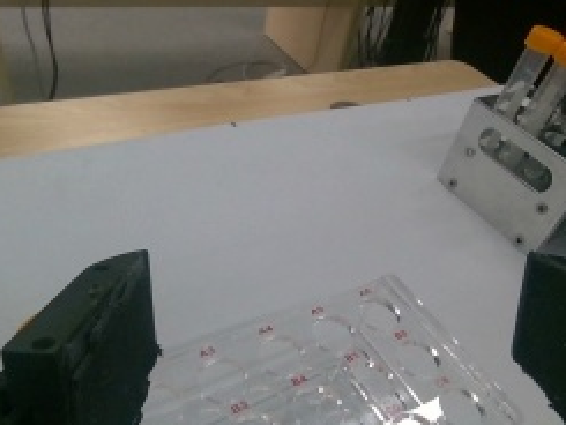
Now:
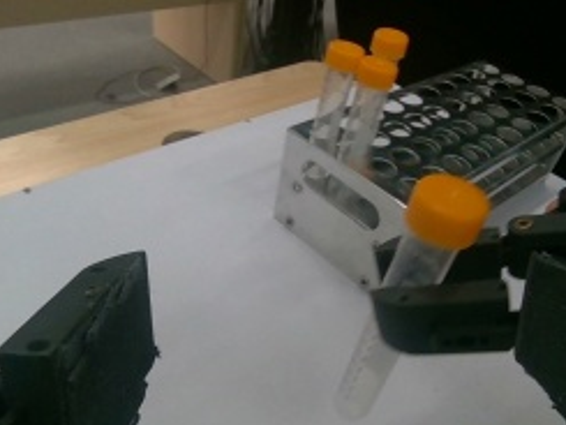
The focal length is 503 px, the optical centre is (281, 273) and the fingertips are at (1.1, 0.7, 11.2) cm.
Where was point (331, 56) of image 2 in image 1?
[534, 38]
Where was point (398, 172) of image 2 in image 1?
out of view
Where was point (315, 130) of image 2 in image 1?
[498, 104]
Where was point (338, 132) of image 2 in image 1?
[518, 108]
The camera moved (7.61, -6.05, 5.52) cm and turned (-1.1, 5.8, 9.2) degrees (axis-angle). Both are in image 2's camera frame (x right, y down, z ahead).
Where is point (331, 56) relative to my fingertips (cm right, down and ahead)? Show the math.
Match in image 1: (534, 38)
Lens distortion: small
With the camera's turn undone = (534, 38) rotated by (1.1, -5.8, -9.2) degrees = (436, 3)
Shift in x = 436 − 331 = 105 px
Pixels from centre = 436 − 281 = 155 px
Depth = (focal length × move right − pixels from centre × move ahead) ÷ shift = (503 × 7.61 − 155 × 5.52) ÷ 105 = (3827.83 − 855.6) ÷ 105 = 2972.23 ÷ 105 = 28.3 cm
Right of the camera = (x − centre x) × depth ÷ focal length = (331 − 281) × 28.3 ÷ 503 = 2.8 cm
Down from the camera = (y − centre y) × depth ÷ focal length = (56 − 273) × 28.3 ÷ 503 = -12.2 cm
Offset = (right, down, depth) − fingertips = (2.8, -12.2, 28.3) − (1.1, 0.7, 11.2) = (1.7, -12.9, 17.1) cm
Between the fingers? no
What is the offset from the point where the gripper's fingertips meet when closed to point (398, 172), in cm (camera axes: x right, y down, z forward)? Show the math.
Match in image 1: out of view, so can't triangulate
Depth ≈ 29.5 cm
Right of the camera = (x − centre x) × depth ÷ focal length = (398 − 281) × 29.5 ÷ 503 = 6.9 cm
Down from the camera = (y − centre y) × depth ÷ focal length = (172 − 273) × 29.5 ÷ 503 = -5.9 cm
Offset = (right, down, depth) − fingertips = (6.9, -5.9, 29.5) − (1.1, 0.7, 11.2) = (5.8, -6.6, 18.3) cm
Between the fingers? no
